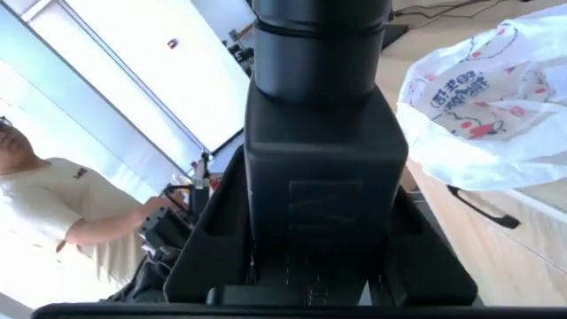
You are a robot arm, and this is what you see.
closer to camera (the spot at column 525, row 159 vs the spot at column 433, row 280) - the spot at column 433, row 280
the spot at column 227, row 229 z-depth - 83 millimetres
depth reading for the spot at column 321, row 201 - 68 millimetres
viewer distance to the spot at column 426, row 245 - 77 millimetres
the spot at column 434, row 270 camera distance - 70 millimetres
the spot at column 353, row 229 depth (from camera) - 74 millimetres
